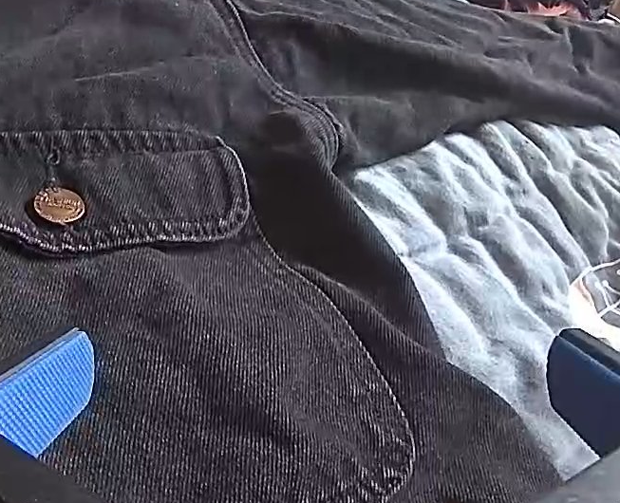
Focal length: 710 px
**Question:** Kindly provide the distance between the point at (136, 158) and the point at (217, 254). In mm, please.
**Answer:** I'd say 51mm.

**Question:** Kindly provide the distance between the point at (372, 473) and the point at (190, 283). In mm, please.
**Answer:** I'd say 81mm.

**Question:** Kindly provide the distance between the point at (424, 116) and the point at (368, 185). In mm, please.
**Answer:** I'd say 69mm.

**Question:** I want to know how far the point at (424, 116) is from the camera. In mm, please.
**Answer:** It's 377mm away.

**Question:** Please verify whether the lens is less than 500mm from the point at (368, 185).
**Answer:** yes

